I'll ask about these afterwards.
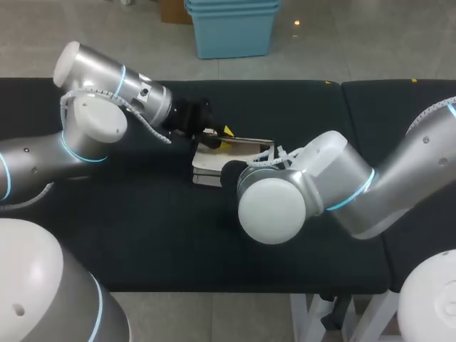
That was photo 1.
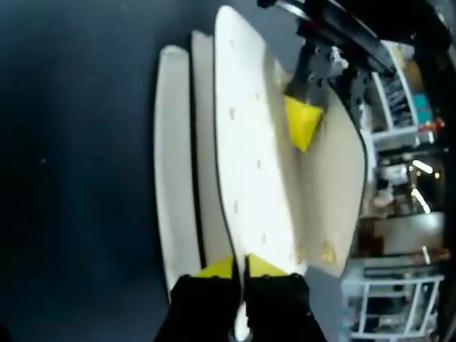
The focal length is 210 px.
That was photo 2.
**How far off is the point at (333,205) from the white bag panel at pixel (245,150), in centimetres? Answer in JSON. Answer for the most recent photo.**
{"result_cm": 7.9}

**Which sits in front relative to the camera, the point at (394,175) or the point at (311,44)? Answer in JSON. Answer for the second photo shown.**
{"result": "point at (311,44)"}

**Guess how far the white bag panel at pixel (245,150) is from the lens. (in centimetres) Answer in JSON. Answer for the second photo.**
{"result_cm": 11.6}

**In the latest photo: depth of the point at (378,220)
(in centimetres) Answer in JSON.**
{"result_cm": 304.7}

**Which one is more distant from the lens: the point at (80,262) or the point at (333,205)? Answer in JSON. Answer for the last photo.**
{"result": "point at (333,205)"}

